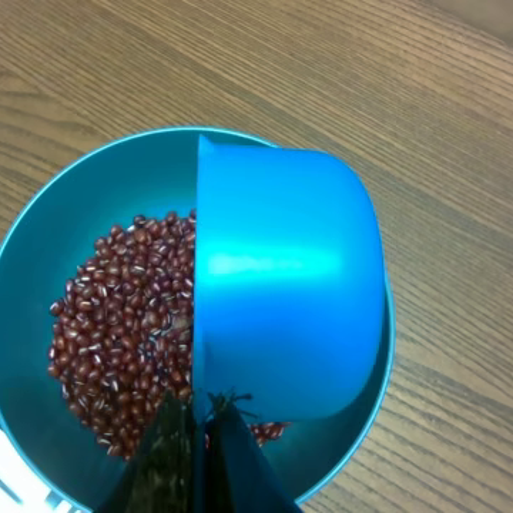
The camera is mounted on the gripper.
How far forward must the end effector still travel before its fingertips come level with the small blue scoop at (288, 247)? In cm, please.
Something like 2.6 centimeters.
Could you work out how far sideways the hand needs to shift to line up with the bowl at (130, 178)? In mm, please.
Probably 40 millimeters left.
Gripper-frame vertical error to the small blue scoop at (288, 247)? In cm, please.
You'd move 2.8 centimeters up.
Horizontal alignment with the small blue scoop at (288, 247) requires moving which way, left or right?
right
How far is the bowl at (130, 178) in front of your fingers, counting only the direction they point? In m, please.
0.152 meters more.
